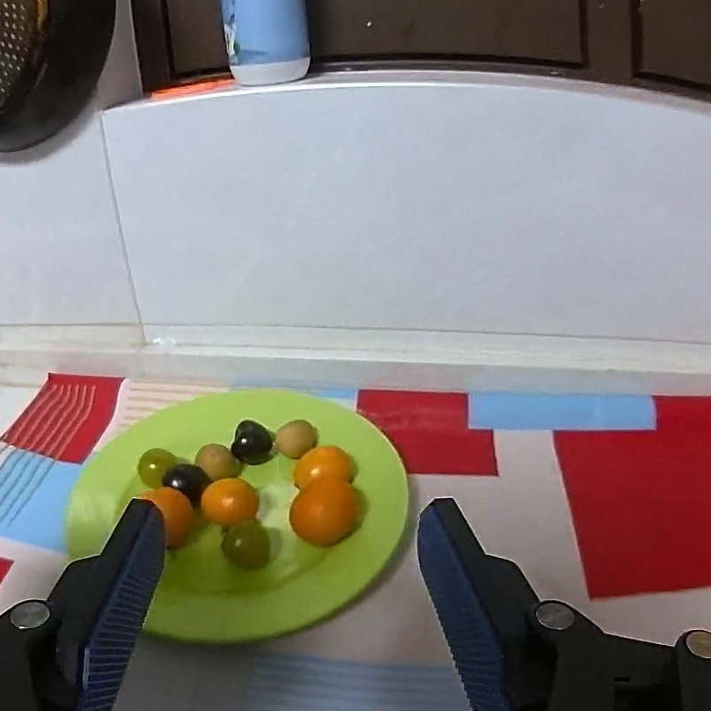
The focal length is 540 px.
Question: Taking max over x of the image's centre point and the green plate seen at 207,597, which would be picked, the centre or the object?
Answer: the centre

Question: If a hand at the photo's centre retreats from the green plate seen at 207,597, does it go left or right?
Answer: right

